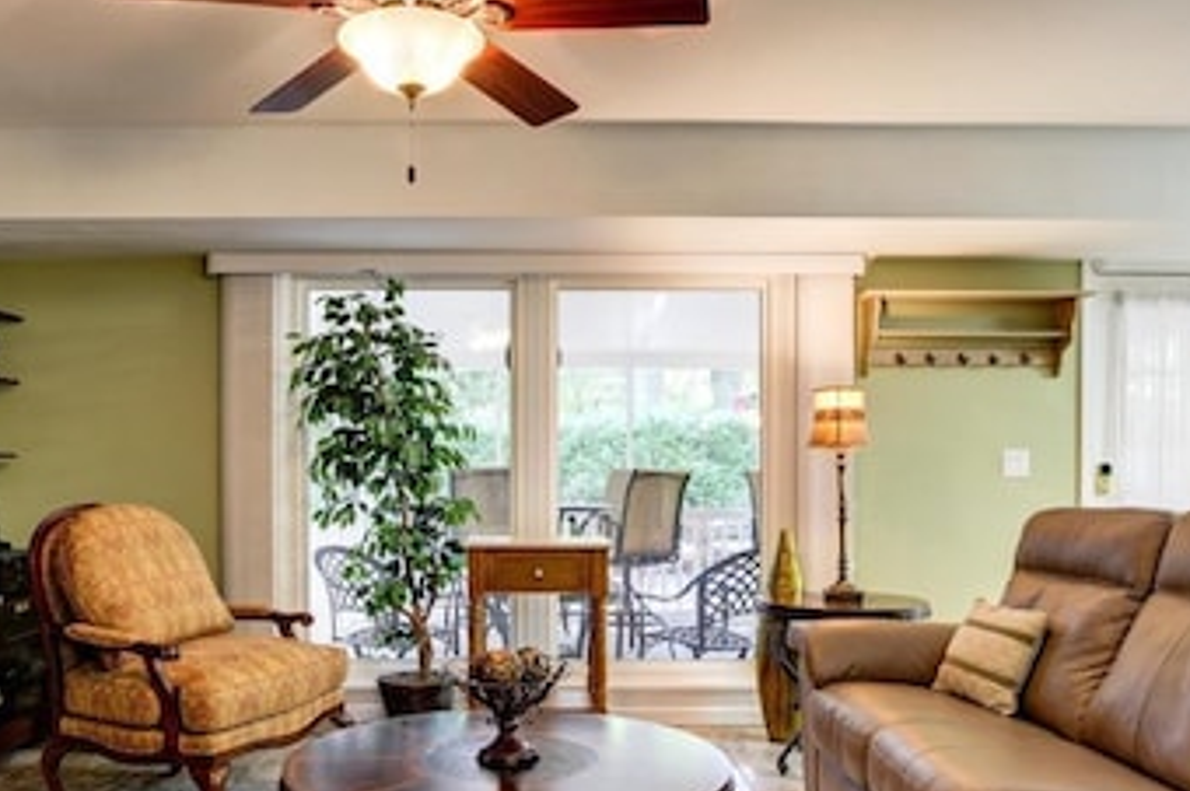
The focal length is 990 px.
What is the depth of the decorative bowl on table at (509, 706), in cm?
236.1
